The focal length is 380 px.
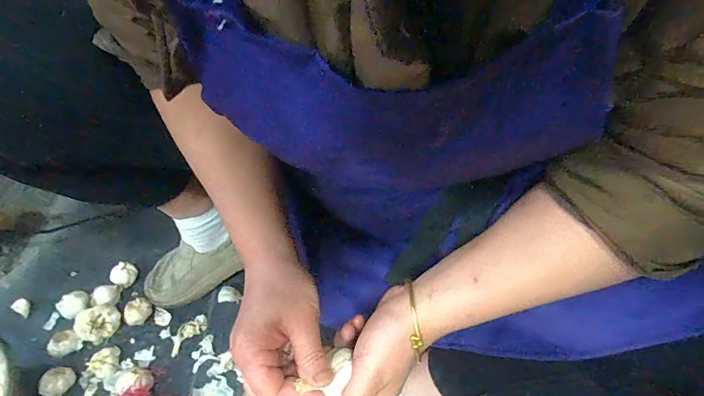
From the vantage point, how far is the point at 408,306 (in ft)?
0.980

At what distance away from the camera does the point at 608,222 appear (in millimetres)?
245

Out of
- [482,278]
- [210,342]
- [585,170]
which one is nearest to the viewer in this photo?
[585,170]

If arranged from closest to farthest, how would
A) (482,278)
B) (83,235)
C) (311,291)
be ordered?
1. (482,278)
2. (311,291)
3. (83,235)

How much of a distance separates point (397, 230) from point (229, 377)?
1.267 feet

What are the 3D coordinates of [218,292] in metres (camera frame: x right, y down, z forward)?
(-0.230, 0.164, 0.653)

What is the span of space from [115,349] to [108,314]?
0.192 feet

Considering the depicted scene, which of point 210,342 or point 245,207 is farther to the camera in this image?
point 210,342

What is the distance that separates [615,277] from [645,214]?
0.048m

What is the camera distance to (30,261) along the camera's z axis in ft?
2.314

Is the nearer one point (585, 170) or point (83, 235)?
point (585, 170)

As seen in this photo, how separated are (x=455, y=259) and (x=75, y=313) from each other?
2.096ft

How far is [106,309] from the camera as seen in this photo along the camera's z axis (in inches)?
24.39

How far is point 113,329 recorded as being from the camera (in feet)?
2.039

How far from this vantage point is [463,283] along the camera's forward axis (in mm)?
284

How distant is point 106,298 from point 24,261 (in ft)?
0.680

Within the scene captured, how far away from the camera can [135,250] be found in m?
0.775

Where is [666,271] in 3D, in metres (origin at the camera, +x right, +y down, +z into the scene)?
(0.201, 0.047, 0.242)

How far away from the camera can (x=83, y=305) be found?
24.91 inches

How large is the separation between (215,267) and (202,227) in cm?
8.9

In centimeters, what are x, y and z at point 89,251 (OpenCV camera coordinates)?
(-50.4, 10.3, 72.6)

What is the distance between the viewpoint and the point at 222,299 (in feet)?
2.137

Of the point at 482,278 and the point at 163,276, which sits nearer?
the point at 482,278
